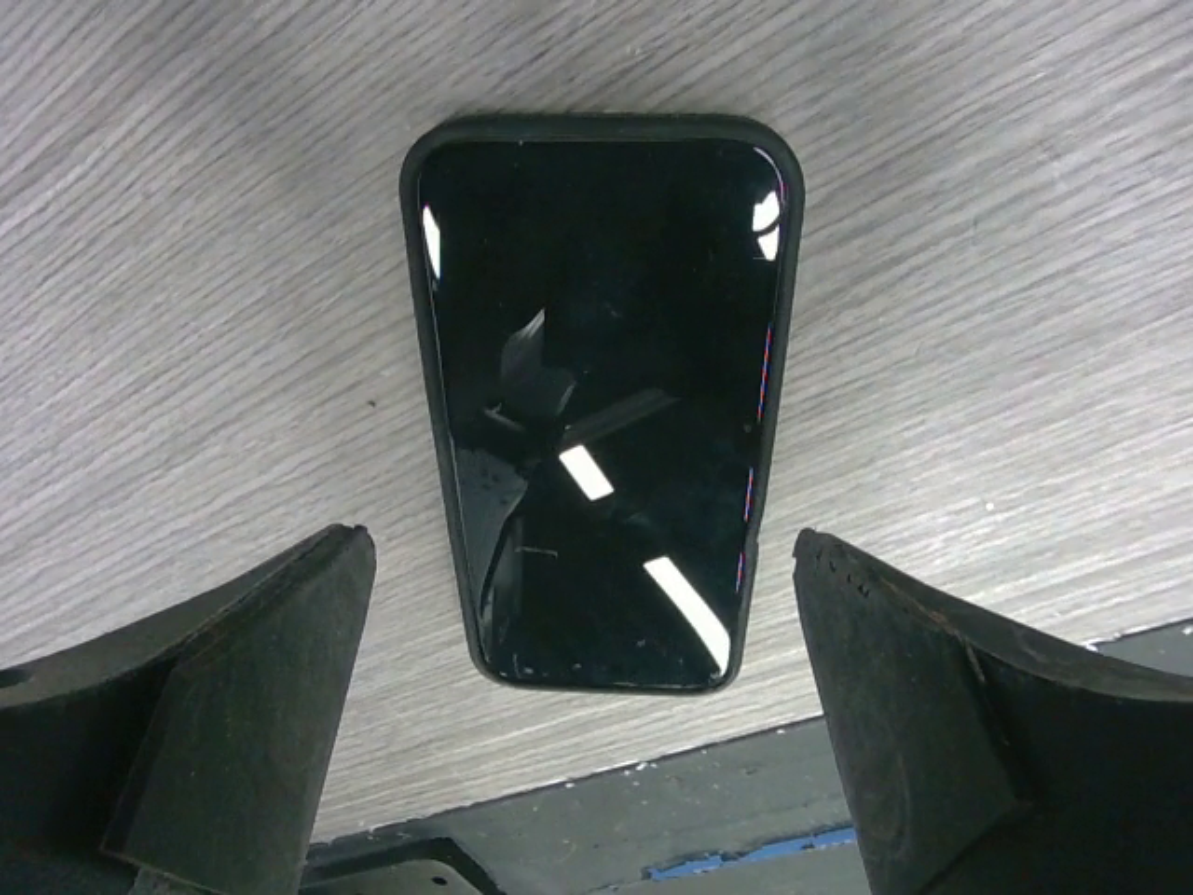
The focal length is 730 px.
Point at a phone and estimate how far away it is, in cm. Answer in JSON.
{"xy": [603, 261], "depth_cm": 14.1}
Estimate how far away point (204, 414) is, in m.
0.182
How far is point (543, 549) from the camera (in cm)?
18.2
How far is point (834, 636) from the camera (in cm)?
12.5
